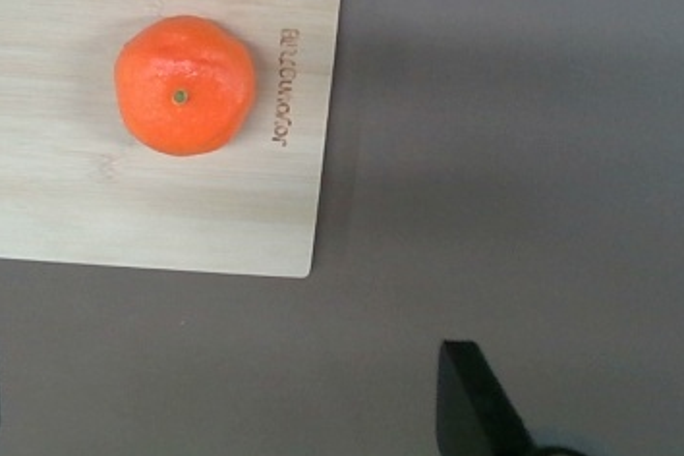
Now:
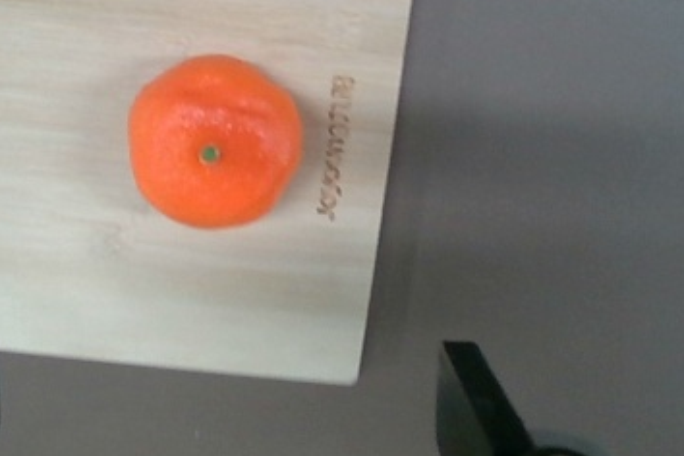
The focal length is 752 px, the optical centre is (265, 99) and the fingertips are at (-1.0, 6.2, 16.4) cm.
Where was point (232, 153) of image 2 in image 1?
[197, 95]
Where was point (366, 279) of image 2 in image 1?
[314, 192]
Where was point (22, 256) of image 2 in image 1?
[33, 183]
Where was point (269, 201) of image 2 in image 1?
[230, 133]
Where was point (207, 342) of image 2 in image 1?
[187, 248]
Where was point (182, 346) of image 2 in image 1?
[167, 251]
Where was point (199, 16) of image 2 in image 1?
out of view
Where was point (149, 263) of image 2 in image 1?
[136, 185]
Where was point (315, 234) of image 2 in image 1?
[271, 158]
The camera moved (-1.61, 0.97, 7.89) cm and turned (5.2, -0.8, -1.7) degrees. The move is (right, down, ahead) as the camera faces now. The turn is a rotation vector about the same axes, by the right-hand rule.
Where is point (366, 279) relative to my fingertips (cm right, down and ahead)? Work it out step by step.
Same point in image 1: (314, 192)
Lens distortion: small
With the camera's turn undone = (314, 192) rotated by (-5.2, 0.8, 1.7) degrees = (322, 264)
Shift in x = 322 - 366 = -44 px
Pixels from centre = 322 - 265 = 57 px
Depth = (focal length * move right - pixels from centre * move ahead) / shift = (752 * (-1.61) - 57 * 7.89) / (-44) = (-1210.72 - 449.73) / (-44) = -1660.45 / (-44) = 37.7 cm
Right of the camera = (x - centre x) * depth / focal length = (366 - 265) * 37.7 / 752 = 5.1 cm
Down from the camera = (y - centre y) * depth / focal length = (279 - 99) * 37.7 / 752 = 9.0 cm
Offset = (right, down, depth) - fingertips = (5.1, 9.0, 37.7) - (-1.0, 6.2, 16.4) = (6.1, 2.8, 21.3) cm
Would closing now pinch that exact spot? no
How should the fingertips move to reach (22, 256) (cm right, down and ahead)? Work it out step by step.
Same point in image 1: (33, 183)
Lens distortion: small
With the camera's turn undone = (33, 183) rotated by (-5.2, 0.8, 1.7) degrees = (38, 246)
Shift in x = 38 - 22 = 16 px
Pixels from centre = 38 - 265 = -227 px
Depth = (focal length * move right - pixels from centre * move ahead) / shift = (752 * (-1.61) - (-227) * 7.89) / 16 = (-1210.72 - (-1791.03)) / 16 = 580.31 / 16 = 36.3 cm
Right of the camera = (x - centre x) * depth / focal length = (22 - 265) * 36.3 / 752 = -11.7 cm
Down from the camera = (y - centre y) * depth / focal length = (256 - 99) * 36.3 / 752 = 7.6 cm
Offset = (right, down, depth) - fingertips = (-11.7, 7.6, 36.3) - (-1.0, 6.2, 16.4) = (-10.7, 1.4, 19.9) cm
Would closing now pinch that exact spot? no
